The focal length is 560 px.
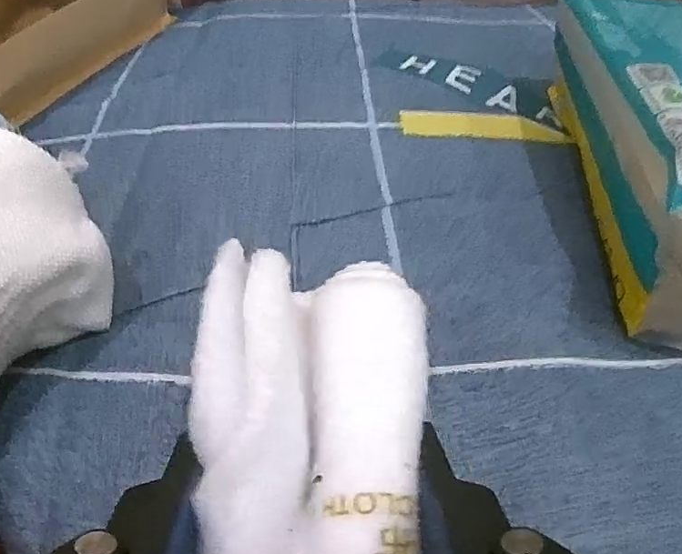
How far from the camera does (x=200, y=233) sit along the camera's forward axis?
181 mm

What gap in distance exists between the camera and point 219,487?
94 mm

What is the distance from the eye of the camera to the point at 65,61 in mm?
245

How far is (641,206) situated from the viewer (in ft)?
0.467

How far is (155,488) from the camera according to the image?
0.297 ft

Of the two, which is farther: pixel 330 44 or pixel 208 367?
pixel 330 44

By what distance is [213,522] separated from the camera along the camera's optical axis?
0.299ft

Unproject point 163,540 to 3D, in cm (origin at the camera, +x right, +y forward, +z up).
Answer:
(-2.7, 7.7, -4.1)

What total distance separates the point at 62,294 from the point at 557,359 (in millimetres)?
136

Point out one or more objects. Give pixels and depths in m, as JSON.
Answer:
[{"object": "rolled white towel", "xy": [312, 450], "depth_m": 0.103}, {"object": "blue checked cloth", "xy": [676, 496], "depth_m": 0.119}]

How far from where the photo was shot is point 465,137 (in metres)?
0.226

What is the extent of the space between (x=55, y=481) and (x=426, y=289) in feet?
0.385

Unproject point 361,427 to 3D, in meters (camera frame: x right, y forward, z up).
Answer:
(0.004, 0.103, -0.028)

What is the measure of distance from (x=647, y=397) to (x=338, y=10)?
280 millimetres

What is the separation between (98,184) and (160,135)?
3.7 centimetres

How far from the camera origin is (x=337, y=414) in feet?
0.346
